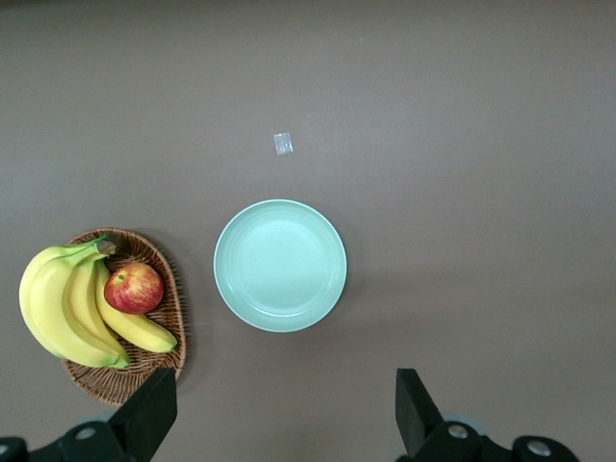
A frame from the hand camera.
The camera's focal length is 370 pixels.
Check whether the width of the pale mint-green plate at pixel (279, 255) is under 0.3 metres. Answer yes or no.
yes
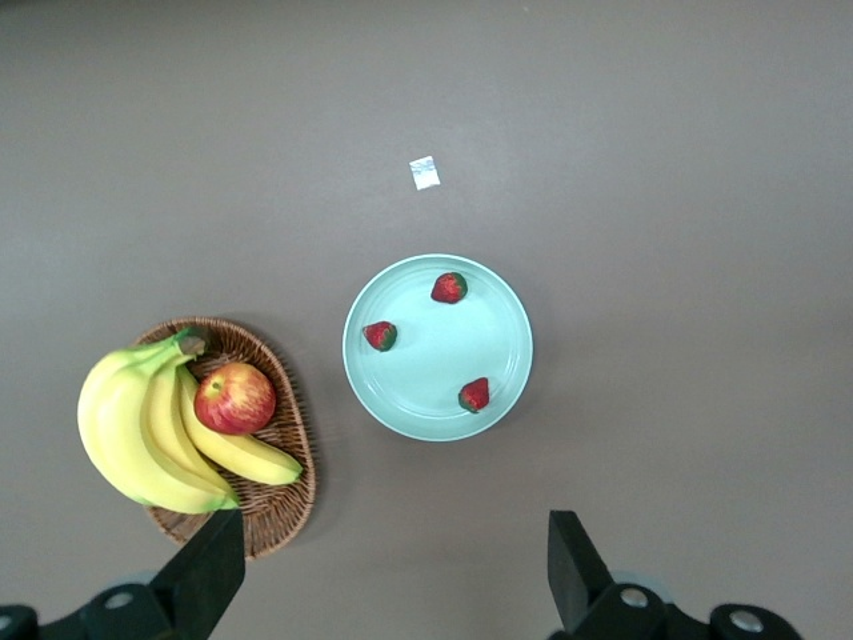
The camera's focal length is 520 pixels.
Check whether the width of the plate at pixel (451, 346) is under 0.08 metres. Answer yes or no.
no
